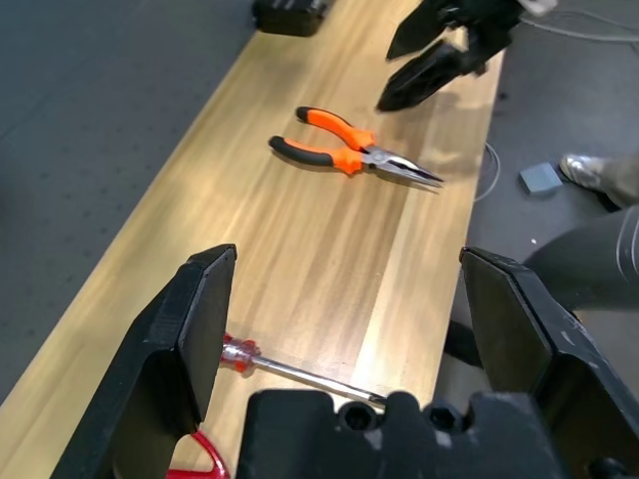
Straight-line distance, the surface at [27, 178] to the surface at [255, 168]? Answer in millimetres. No need to be exact. Somewhere around 177 millimetres.
Quick one: depth of the surface at [258, 178]? Answer in millimetres. No need to be exact. Its depth is about 372 millimetres.
Which of these two is further from the camera: the surface at [184, 135], the surface at [577, 159]? I'd go with the surface at [577, 159].
